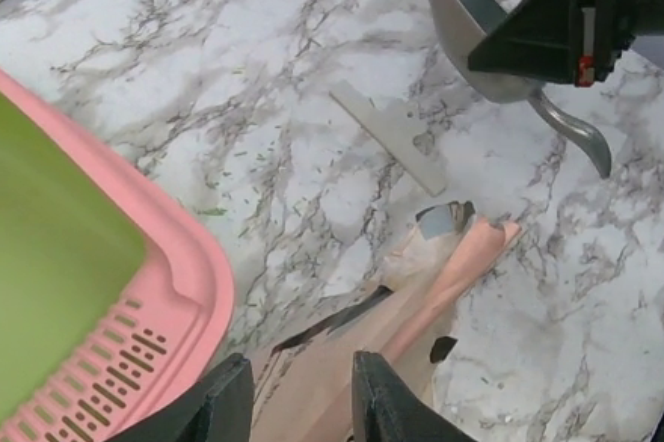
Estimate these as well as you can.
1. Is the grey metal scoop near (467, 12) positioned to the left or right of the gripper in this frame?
right
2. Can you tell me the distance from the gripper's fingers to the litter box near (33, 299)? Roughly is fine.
approximately 38 cm
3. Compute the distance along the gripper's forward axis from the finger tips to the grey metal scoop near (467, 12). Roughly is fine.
approximately 34 cm
